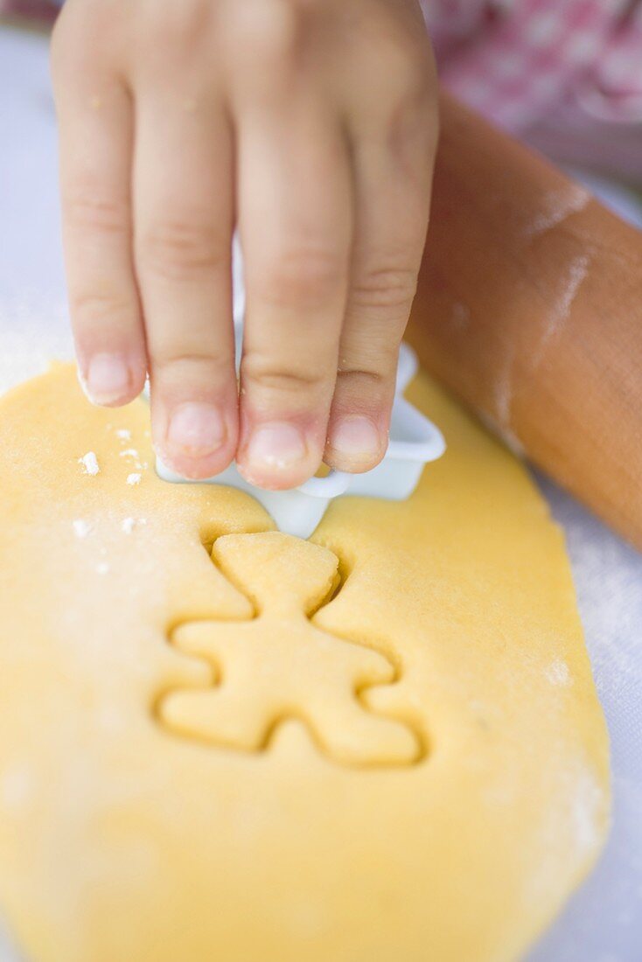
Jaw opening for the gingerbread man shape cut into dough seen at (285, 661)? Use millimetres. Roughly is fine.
37mm.

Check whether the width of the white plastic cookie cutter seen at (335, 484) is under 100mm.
Yep.

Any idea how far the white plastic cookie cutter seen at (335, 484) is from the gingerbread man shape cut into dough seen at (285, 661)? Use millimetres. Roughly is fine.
31mm.

